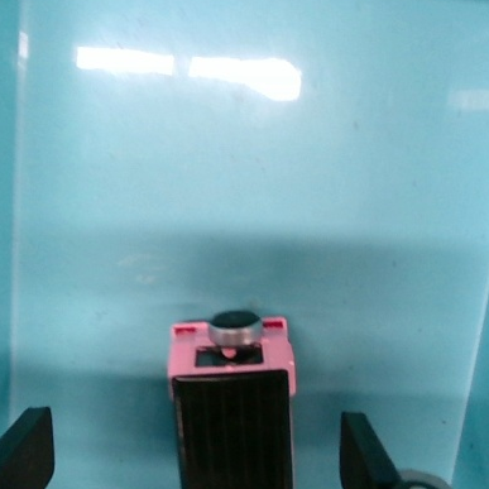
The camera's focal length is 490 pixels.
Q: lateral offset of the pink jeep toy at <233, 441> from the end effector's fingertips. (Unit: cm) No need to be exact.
Probably 1 centimetre right.
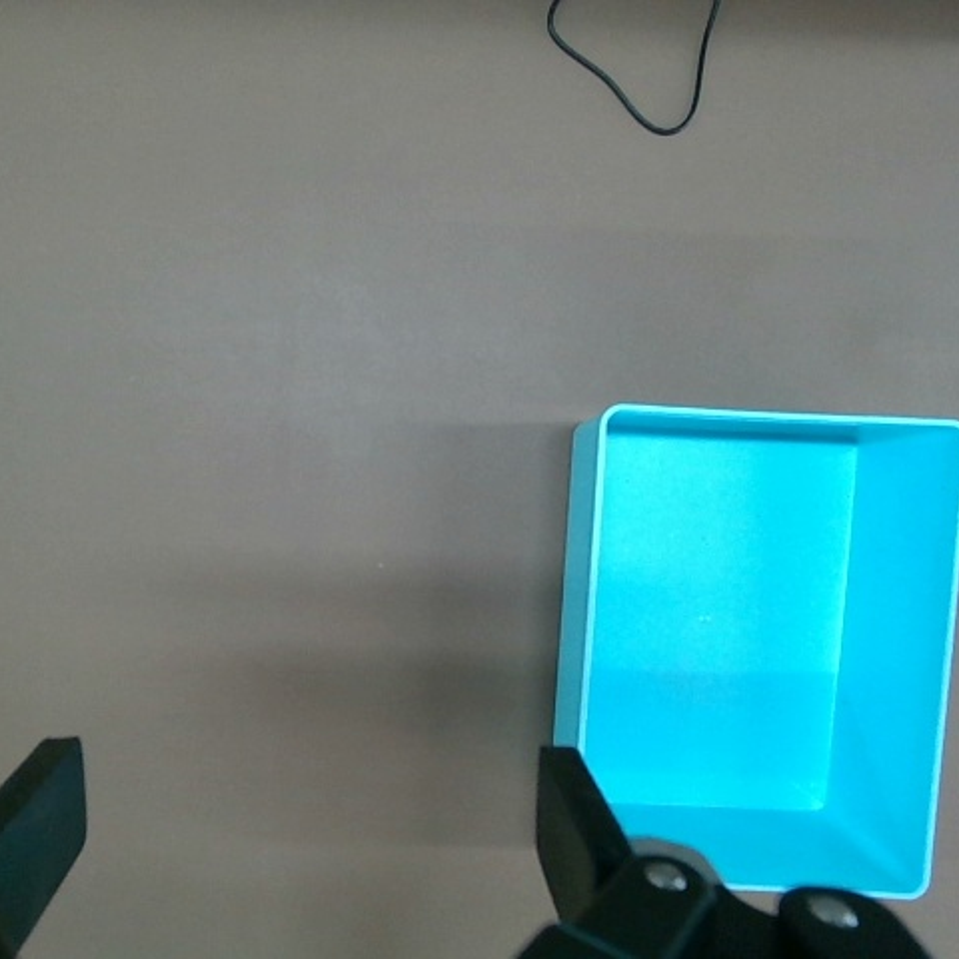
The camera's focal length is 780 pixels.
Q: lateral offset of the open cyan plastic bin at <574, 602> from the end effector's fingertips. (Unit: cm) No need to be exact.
Probably 16 centimetres right.
